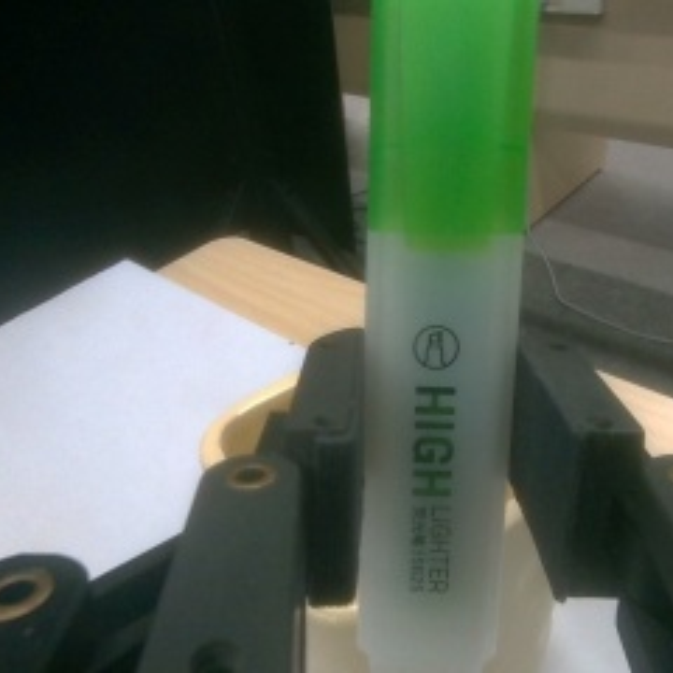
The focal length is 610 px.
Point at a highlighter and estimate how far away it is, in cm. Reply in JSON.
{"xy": [452, 46], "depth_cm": 7.8}
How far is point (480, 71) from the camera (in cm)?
7.8
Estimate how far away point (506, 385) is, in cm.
9.0
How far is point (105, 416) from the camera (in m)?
0.358
